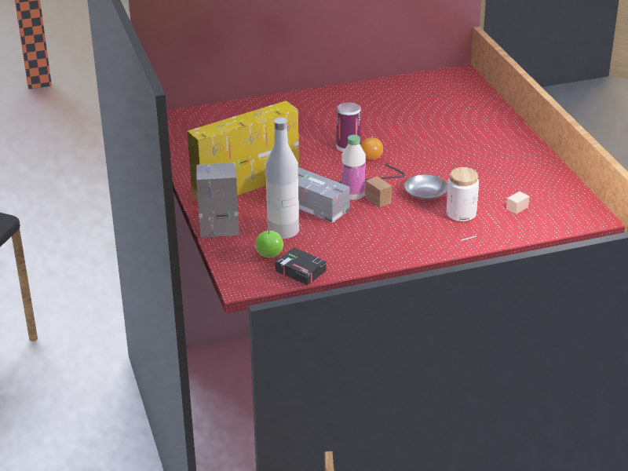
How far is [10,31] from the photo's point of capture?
6096 millimetres

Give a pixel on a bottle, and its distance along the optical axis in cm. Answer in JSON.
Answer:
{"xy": [354, 168], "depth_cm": 313.5}

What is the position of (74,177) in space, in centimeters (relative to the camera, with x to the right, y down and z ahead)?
(-93.8, -22.9, 496.5)

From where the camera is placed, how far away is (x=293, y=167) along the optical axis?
294.9 cm

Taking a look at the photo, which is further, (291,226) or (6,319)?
(6,319)

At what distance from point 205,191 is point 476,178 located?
64.9 cm

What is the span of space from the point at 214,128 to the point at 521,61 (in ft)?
8.730

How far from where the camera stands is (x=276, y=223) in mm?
3022

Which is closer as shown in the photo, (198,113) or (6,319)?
(198,113)

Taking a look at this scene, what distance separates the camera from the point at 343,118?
3.322 m

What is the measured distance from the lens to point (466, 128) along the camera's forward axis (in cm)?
348.8

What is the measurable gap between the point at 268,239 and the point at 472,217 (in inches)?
20.44

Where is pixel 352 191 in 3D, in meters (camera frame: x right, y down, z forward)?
(0.095, -0.111, 3.172)

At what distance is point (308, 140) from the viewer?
343.7cm

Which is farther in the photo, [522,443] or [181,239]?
[181,239]

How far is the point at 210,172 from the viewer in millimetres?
2985

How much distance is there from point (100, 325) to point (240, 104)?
1.005m

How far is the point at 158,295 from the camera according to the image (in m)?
3.013
